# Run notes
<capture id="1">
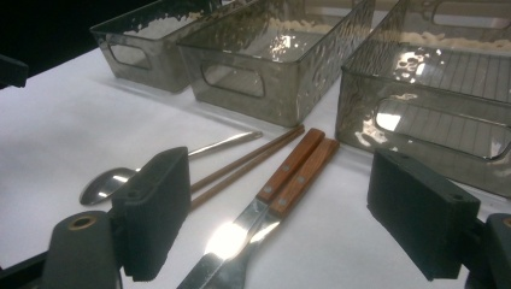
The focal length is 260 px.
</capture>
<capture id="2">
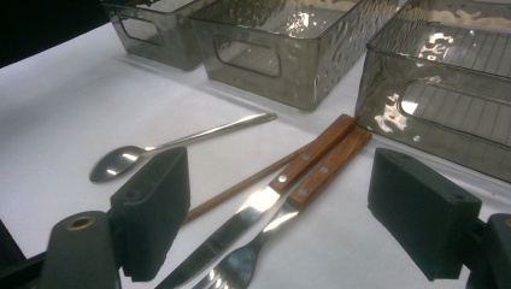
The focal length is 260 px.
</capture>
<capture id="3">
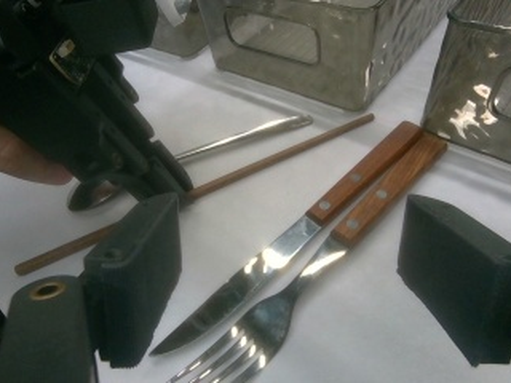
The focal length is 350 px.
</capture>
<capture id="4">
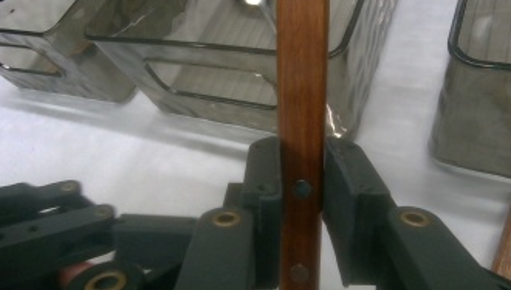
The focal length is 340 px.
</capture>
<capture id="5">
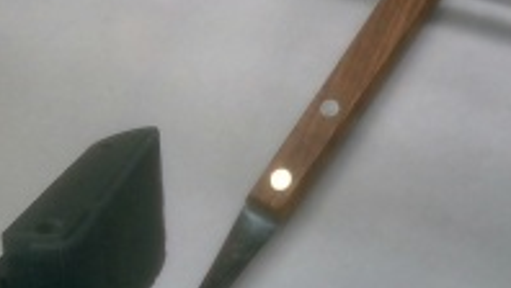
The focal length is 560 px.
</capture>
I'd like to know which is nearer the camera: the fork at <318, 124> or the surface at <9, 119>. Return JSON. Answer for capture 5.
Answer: {"result": "fork at <318, 124>"}
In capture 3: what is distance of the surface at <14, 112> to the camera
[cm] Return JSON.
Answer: {"result_cm": 13.4}
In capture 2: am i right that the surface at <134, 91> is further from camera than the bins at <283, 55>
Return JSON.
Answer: {"result": true}
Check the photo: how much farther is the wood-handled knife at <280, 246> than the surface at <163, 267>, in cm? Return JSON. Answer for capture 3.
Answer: {"result_cm": 10.8}
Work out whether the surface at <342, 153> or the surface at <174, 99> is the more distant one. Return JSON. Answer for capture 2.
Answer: {"result": "surface at <174, 99>"}
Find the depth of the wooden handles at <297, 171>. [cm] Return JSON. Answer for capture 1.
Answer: {"result_cm": 22.6}
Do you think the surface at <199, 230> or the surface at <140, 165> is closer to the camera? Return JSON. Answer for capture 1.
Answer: {"result": "surface at <199, 230>"}
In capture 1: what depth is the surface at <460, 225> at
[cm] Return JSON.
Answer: {"result_cm": 6.5}
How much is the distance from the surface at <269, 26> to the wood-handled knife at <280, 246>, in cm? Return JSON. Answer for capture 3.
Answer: {"result_cm": 15.7}
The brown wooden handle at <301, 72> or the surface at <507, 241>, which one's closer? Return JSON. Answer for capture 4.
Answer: {"result": "brown wooden handle at <301, 72>"}
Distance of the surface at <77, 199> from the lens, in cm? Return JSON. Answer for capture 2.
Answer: {"result_cm": 22.2}
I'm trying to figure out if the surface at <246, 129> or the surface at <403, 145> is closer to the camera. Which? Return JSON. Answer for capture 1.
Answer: {"result": "surface at <403, 145>"}
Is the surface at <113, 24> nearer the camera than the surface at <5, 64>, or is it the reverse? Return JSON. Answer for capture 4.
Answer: {"result": "surface at <113, 24>"}
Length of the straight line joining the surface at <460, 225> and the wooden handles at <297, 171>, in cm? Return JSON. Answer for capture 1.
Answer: {"result_cm": 16.2}
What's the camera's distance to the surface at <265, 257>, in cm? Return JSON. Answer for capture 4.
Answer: {"result_cm": 6.9}
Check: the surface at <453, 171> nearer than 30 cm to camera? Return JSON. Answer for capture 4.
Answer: {"result": true}
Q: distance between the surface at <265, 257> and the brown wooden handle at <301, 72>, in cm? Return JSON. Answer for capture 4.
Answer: {"result_cm": 4.5}
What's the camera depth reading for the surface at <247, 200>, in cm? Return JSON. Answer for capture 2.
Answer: {"result_cm": 20.2}
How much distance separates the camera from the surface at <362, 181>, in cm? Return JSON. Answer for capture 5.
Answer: {"result_cm": 17.3}
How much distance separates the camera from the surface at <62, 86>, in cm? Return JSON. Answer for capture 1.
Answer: {"result_cm": 41.9}
